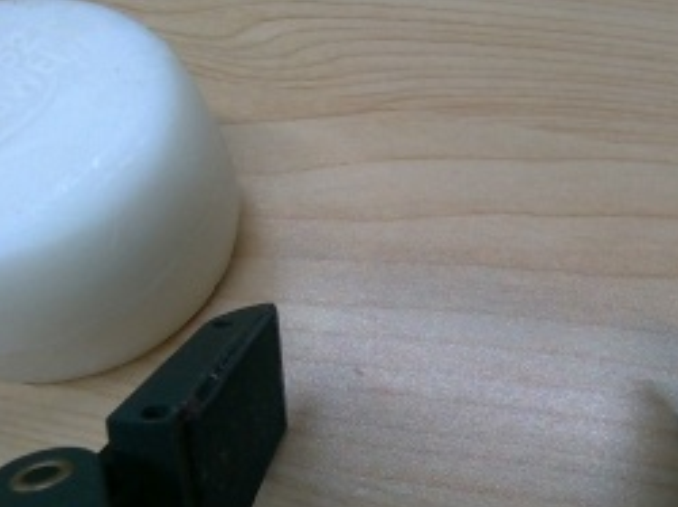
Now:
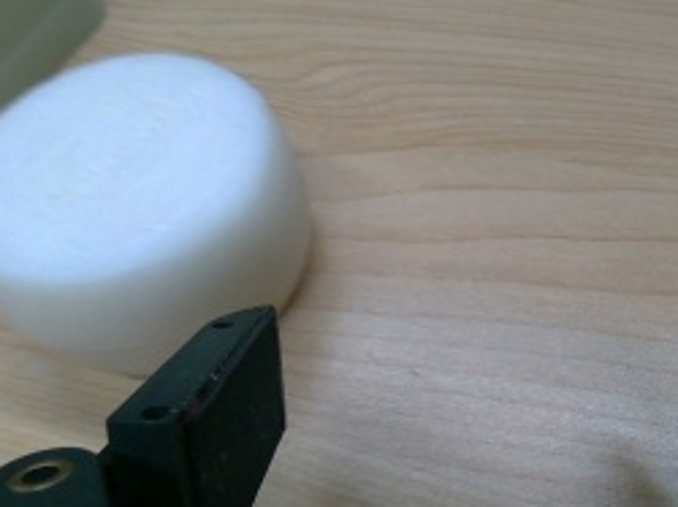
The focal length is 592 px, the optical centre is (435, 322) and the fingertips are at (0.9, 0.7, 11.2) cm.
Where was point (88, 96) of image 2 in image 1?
out of view
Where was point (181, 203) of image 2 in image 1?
[62, 175]
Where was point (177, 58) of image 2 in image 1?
[68, 2]
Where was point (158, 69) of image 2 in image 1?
[42, 15]
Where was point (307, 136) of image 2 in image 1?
[240, 101]
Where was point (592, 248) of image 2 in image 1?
[561, 225]
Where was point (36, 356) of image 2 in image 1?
out of view
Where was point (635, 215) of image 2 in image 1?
[609, 188]
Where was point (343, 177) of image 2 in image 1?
[279, 147]
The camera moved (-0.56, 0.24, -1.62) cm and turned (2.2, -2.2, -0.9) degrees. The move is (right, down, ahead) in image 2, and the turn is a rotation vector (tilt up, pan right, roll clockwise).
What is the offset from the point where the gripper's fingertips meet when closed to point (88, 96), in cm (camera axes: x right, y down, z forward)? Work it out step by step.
In image 1: out of view, so can't triangulate
Depth by eye ≈ 11.8 cm
Right of the camera = (x - centre x) × depth / focal length = (88 - 435) × 11.8 / 592 = -6.9 cm
Down from the camera = (y - centre y) × depth / focal length = (96 - 322) × 11.8 / 592 = -4.5 cm
From the fingertips = (right, down, depth) - fingertips = (-6.9, -4.5, 11.8) - (0.9, 0.7, 11.2) = (-7.8, -5.2, 0.6) cm
Would the fingertips close on that exact spot? no
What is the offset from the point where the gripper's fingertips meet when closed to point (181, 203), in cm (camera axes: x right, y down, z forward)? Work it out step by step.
In image 1: (62, 175)
Lens distortion: small
Corrected for the turn = (62, 175) rotated by (-2.2, 2.2, 0.9) degrees = (98, 197)
Shift in x = 98 - 181 = -83 px
Pixels from centre = 98 - 435 = -337 px
Depth = (focal length × move right - pixels from centre × move ahead) / shift = (592 × (-0.56) - (-337) × (-1.62)) / (-83) = (-331.52 - 545.94) / (-83) = -877.46 / (-83) = 10.6 cm
Right of the camera = (x - centre x) × depth / focal length = (181 - 435) × 10.6 / 592 = -4.5 cm
Down from the camera = (y - centre y) × depth / focal length = (203 - 322) × 10.6 / 592 = -2.1 cm
From the fingertips = (right, down, depth) - fingertips = (-4.5, -2.1, 10.6) - (0.9, 0.7, 11.2) = (-5.4, -2.8, -0.6) cm
Would the fingertips close on that exact spot? no
